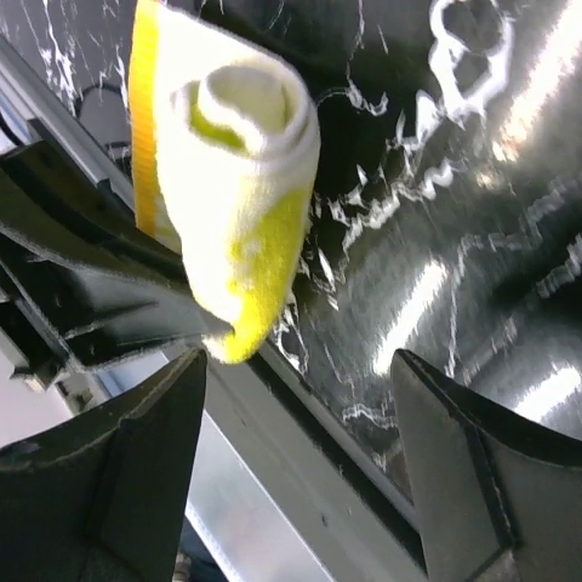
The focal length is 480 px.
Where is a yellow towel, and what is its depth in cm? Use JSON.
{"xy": [227, 130], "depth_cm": 12.9}
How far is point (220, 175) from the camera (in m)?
0.132
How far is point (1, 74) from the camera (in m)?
0.474
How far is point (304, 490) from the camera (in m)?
0.311
